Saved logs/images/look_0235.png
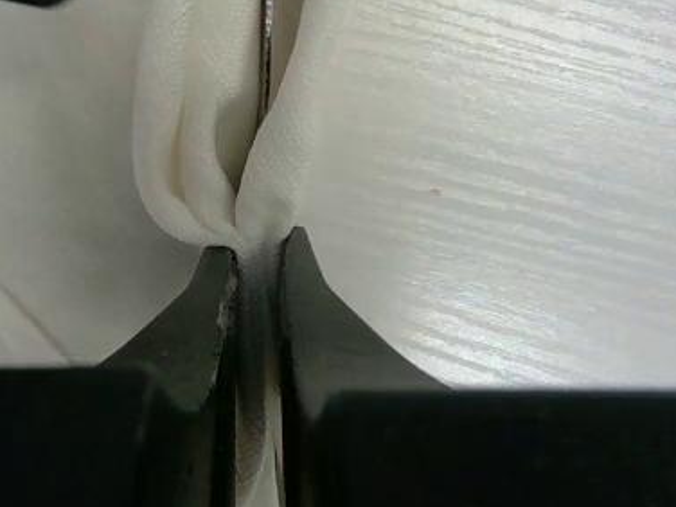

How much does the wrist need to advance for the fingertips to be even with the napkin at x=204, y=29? That'd be 25 millimetres.
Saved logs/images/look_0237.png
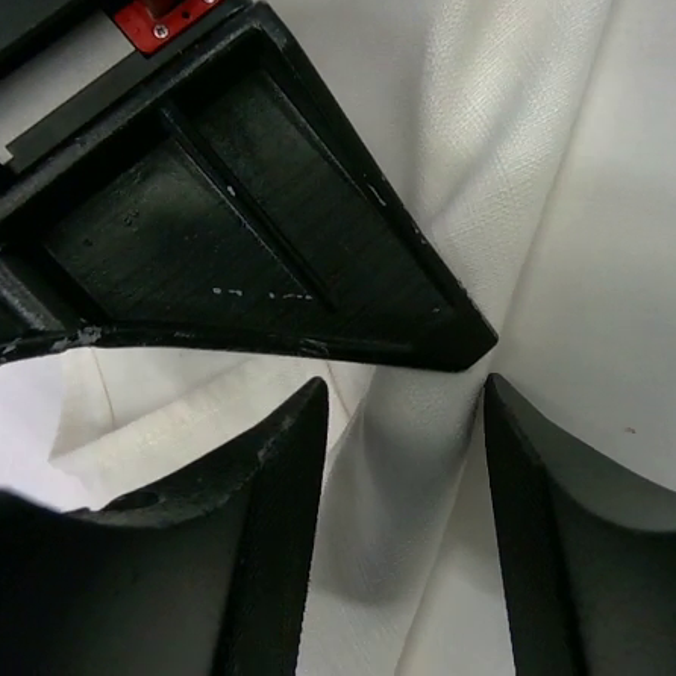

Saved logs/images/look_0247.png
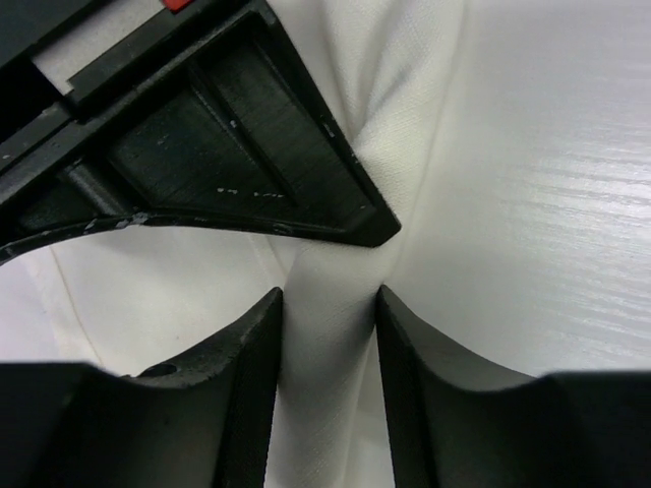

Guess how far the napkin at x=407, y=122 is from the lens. About 137 millimetres.
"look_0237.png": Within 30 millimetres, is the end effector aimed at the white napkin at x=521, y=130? no
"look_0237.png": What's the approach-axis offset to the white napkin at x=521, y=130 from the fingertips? About 40 millimetres.
